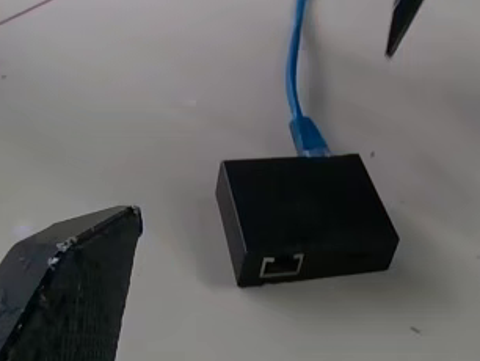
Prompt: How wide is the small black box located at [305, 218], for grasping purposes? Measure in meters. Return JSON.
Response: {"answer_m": 0.052}

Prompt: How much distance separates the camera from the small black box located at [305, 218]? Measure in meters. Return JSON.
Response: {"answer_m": 0.191}

